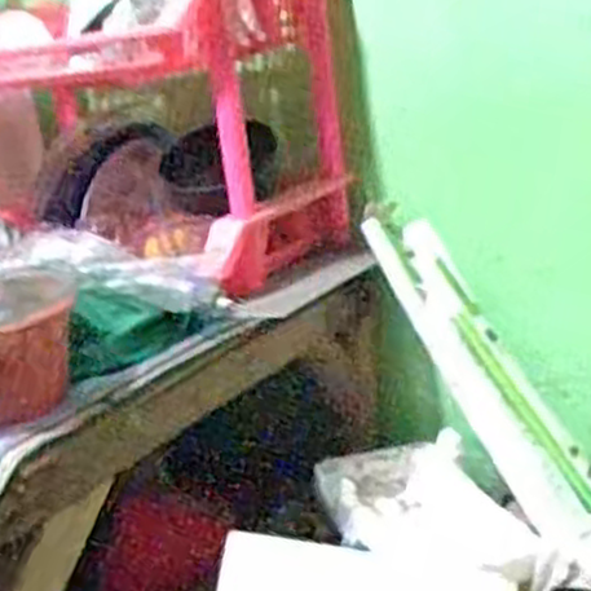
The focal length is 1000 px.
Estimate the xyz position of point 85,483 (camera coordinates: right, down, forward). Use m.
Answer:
(-0.185, 0.166, 0.883)

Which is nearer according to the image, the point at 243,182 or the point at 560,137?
the point at 243,182

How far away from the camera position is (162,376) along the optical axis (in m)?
0.968

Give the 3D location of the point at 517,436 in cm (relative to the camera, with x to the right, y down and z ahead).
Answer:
(26.9, 17.0, 119.7)

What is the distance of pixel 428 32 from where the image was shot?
1297 millimetres

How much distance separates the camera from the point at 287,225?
118.7 centimetres

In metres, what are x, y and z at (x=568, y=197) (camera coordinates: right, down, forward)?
(0.354, -0.127, 1.301)

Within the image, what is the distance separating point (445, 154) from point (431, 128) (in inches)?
1.51

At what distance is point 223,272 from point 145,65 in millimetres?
228

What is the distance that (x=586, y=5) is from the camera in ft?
4.060

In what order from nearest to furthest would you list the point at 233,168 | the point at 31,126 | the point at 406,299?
the point at 233,168, the point at 406,299, the point at 31,126

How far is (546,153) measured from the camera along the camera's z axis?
4.255ft

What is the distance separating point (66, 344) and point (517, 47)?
2.327ft

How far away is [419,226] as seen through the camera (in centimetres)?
127.4

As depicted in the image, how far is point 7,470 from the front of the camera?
31.01 inches

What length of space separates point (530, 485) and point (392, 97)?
1.711ft

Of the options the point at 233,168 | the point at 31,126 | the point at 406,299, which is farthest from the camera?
the point at 31,126

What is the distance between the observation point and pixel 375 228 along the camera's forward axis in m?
1.254

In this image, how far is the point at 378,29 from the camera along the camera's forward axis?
1.320 meters

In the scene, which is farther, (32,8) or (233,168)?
(32,8)

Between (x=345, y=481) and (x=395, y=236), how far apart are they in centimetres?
31.4

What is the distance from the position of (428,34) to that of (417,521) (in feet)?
2.021
